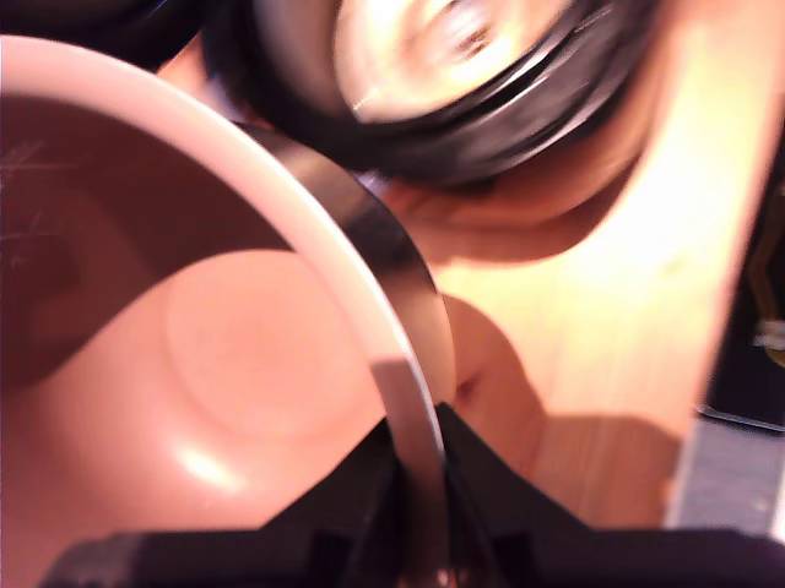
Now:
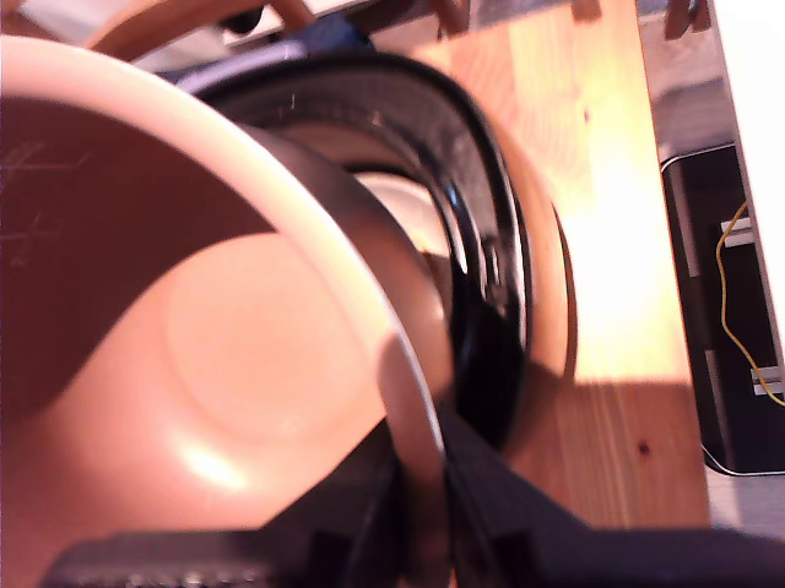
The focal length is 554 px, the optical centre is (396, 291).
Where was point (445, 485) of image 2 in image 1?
on the gripper
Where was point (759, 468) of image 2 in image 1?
[732, 414]
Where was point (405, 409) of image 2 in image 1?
moved
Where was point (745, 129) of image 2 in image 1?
out of view
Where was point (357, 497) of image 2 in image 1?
on the gripper
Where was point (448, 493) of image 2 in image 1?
on the gripper
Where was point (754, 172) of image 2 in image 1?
out of view
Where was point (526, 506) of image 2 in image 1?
on the gripper
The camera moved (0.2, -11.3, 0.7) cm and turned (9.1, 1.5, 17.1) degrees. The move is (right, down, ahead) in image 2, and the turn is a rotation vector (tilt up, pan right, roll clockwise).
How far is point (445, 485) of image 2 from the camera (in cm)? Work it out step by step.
Same point in image 1: it moves with the camera, so can't triangulate
Depth by eye ~ 10.5 cm
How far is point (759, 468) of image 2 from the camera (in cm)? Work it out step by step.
Same point in image 1: (732, 414)
Lens distortion: small
Without the rotation = (732, 414) rotated by (-9.1, -1.5, -17.1) degrees = (758, 400)
Parallax in y = 400 - 468 = -68 px
Pixels from centre = 400 - 291 = 109 px
Depth = (focal length * move down - pixels from centre * move ahead) / parallax = (554 * (-11.3) - 109 * 0.7) / (-68) = (-6260.2 - 76.3) / (-68) = -6336.5 / (-68) = 93.2 cm
